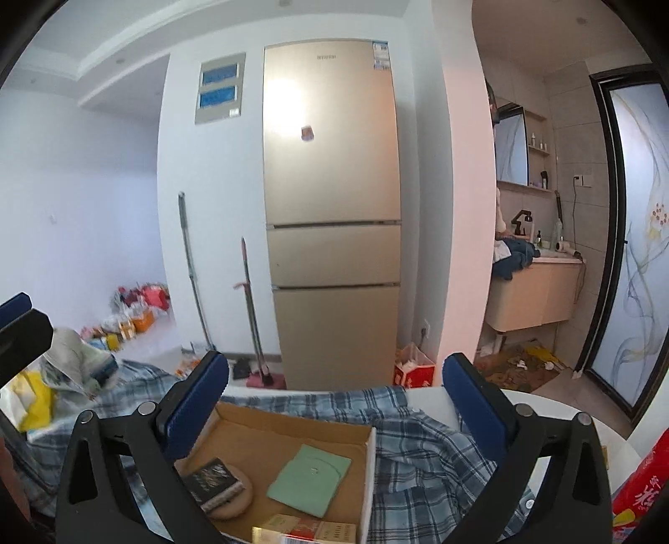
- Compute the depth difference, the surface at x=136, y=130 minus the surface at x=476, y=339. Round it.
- 0.9 metres
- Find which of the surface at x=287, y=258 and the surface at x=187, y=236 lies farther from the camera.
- The surface at x=187, y=236
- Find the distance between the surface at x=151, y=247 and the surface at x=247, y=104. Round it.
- 2.4 metres
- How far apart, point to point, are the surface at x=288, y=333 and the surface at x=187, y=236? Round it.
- 1.0 metres
